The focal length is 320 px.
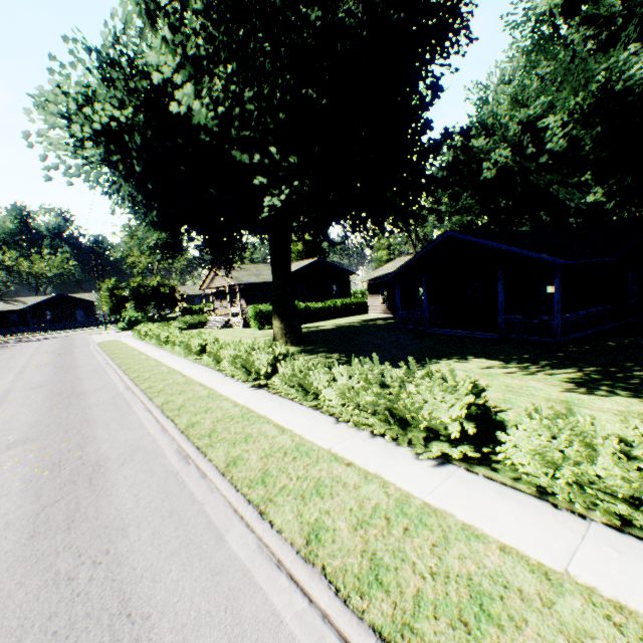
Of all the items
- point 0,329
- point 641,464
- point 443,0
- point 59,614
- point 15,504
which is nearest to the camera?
point 59,614

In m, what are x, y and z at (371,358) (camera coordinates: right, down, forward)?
(2.27, 1.67, 14.67)

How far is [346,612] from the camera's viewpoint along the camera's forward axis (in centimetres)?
328

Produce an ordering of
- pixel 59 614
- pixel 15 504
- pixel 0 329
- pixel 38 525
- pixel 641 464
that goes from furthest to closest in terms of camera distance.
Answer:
1. pixel 0 329
2. pixel 15 504
3. pixel 38 525
4. pixel 641 464
5. pixel 59 614

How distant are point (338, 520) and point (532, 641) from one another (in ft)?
7.77

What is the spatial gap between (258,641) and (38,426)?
33.8 feet

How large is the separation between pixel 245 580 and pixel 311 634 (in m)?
1.06

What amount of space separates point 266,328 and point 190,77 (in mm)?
20211

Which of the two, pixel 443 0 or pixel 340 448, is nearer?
pixel 340 448

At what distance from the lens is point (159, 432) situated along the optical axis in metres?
8.52

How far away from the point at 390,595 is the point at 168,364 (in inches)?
641

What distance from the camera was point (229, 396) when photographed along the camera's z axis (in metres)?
10.7

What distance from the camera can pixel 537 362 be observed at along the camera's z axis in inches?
461

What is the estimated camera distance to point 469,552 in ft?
12.7

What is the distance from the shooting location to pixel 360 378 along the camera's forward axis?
7746 millimetres

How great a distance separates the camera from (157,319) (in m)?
45.7

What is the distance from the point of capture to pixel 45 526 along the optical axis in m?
5.16

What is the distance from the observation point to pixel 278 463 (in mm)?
6223

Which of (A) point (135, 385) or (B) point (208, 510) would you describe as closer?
(B) point (208, 510)

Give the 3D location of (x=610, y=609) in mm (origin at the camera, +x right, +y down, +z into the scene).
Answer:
(2769, 2759, 3082)

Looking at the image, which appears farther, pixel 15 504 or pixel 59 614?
pixel 15 504

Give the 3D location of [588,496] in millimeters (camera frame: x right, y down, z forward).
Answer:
(3633, 2388, 4379)

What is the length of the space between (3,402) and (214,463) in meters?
12.3
